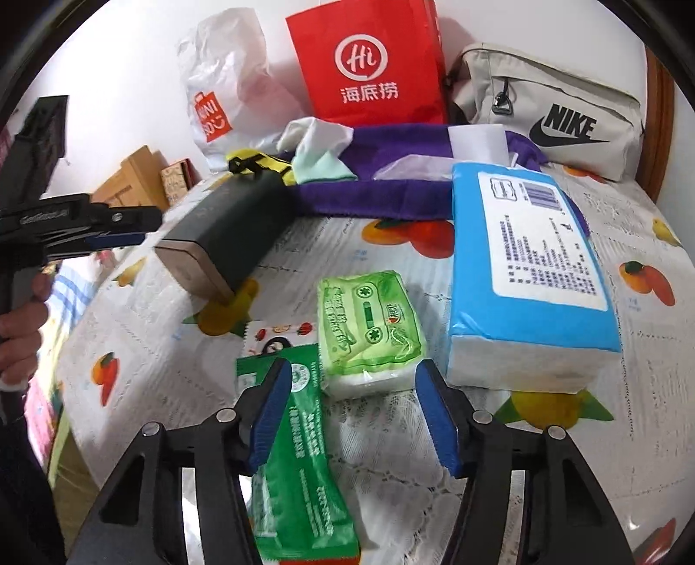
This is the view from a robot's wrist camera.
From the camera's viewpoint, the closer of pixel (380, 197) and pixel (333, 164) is pixel (380, 197).
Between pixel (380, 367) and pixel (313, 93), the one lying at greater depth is pixel (313, 93).
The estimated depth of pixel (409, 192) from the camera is 21.6 centimetres.
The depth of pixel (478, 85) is 28.2 centimetres.
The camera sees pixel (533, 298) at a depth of 9.5 centimetres.
